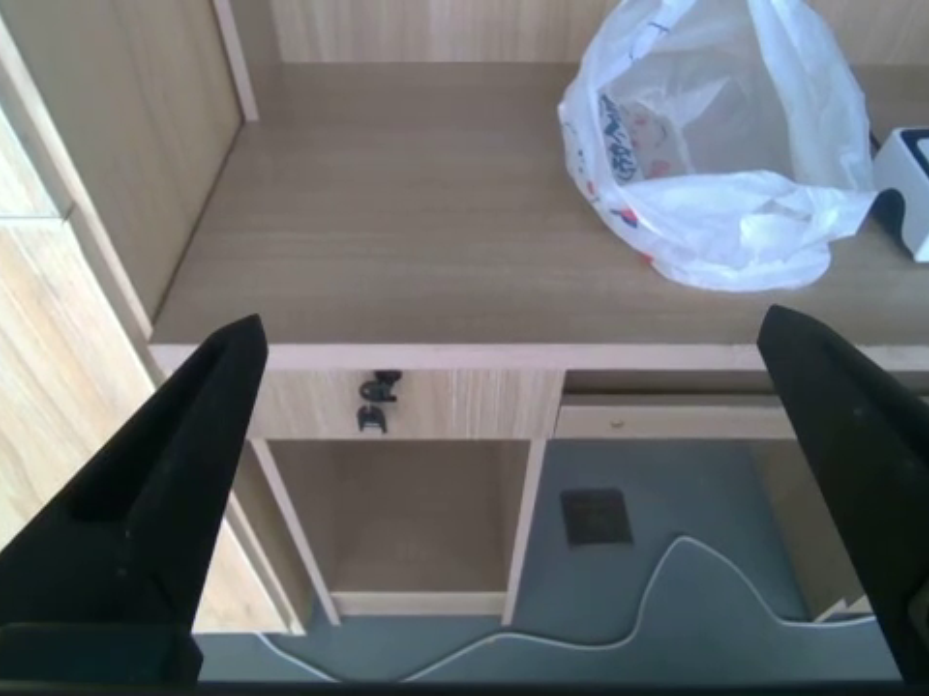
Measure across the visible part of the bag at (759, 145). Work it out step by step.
True span ≈ 23.4 cm
Edges: (566, 145), (868, 145)
Apparent span = 868 - 566 = 302 px
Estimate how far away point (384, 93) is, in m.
0.706
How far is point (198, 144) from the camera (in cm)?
56.4
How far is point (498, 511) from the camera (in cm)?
101.3
